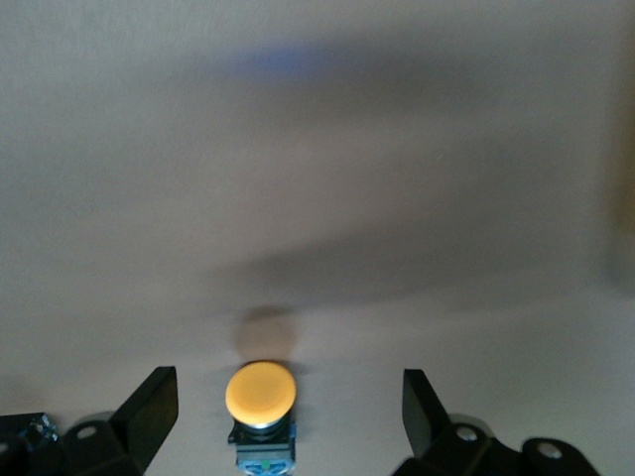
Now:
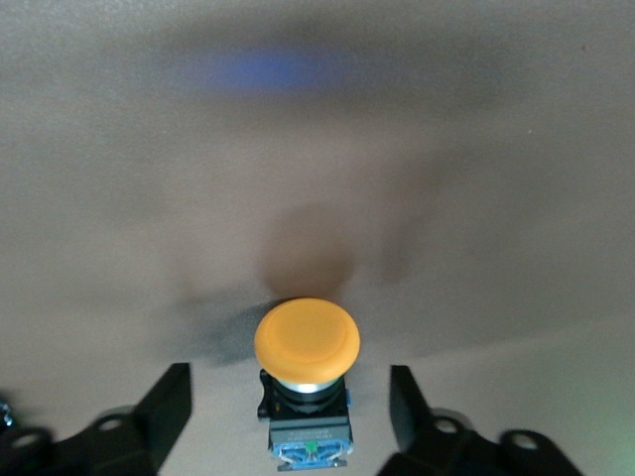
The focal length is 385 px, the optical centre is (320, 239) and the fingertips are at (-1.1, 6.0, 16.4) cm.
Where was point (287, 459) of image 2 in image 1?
[249, 472]
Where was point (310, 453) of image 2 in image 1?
[265, 469]
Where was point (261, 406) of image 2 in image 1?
[231, 434]
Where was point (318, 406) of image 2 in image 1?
[268, 436]
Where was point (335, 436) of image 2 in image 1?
[281, 457]
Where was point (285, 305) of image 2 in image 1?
[245, 369]
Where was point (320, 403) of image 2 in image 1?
[269, 434]
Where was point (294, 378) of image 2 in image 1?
[251, 420]
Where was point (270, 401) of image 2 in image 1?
[237, 431]
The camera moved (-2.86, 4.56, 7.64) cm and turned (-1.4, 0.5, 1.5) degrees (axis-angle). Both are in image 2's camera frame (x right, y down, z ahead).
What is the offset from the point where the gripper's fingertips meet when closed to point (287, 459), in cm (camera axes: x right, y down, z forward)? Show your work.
Match in image 1: (249, 472)
Lens distortion: small
Corrected for the turn = (249, 472) rotated by (1.4, -0.5, -1.5) degrees = (252, 461)
Disparity in x = 252 - 287 = -35 px
Pixels from centre = 252 - 320 = -68 px
Depth = (focal length × move right - pixels from centre × move ahead) / disparity = (385 × (-2.86) - (-68) × 7.64) / (-35) = (-1101.1 - (-519.52)) / (-35) = -581.58 / (-35) = 16.6 cm
Right of the camera = (x - centre x) × depth / focal length = (287 - 320) × 16.6 / 385 = -1.4 cm
Down from the camera = (y - centre y) × depth / focal length = (459 - 239) × 16.6 / 385 = 9.5 cm
From the fingertips = (right, down, depth) - fingertips = (-1.4, 9.5, 16.6) - (-1.1, 6.0, 16.4) = (-0.3, 3.5, 0.2) cm
Would closing now pinch that exact spot? no
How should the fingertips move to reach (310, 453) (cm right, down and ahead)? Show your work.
Match in image 1: (265, 469)
Lens distortion: small
Corrected for the turn = (265, 469) rotated by (1.4, -0.5, -1.5) degrees = (268, 458)
Disparity in x = 268 - 310 = -42 px
Pixels from centre = 268 - 320 = -52 px
Depth = (focal length × move right - pixels from centre × move ahead) / disparity = (385 × (-2.86) - (-52) × 7.64) / (-42) = (-1101.1 - (-397.28)) / (-42) = -703.82 / (-42) = 16.8 cm
Right of the camera = (x - centre x) × depth / focal length = (310 - 320) × 16.8 / 385 = -0.4 cm
Down from the camera = (y - centre y) × depth / focal length = (453 - 239) × 16.8 / 385 = 9.3 cm
From the fingertips = (right, down, depth) - fingertips = (-0.4, 9.3, 16.8) - (-1.1, 6.0, 16.4) = (0.7, 3.3, 0.4) cm
Would closing now pinch that exact spot? no
